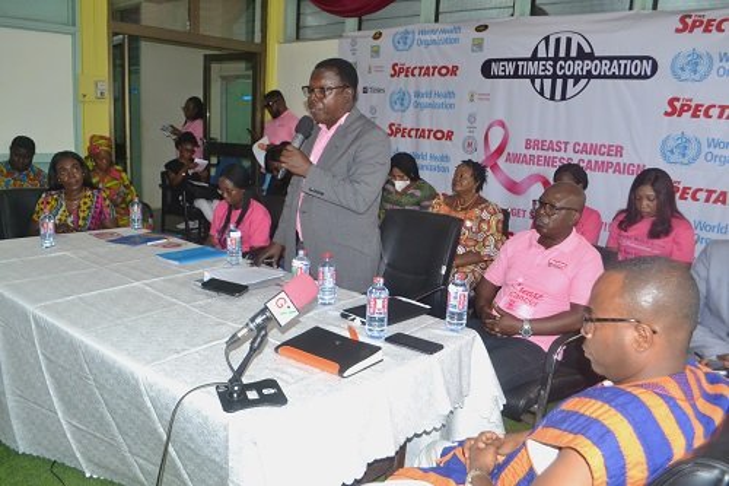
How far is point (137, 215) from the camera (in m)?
3.779
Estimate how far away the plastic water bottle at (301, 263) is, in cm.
249.2
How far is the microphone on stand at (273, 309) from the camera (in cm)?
139.2
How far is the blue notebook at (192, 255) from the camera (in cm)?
296.9
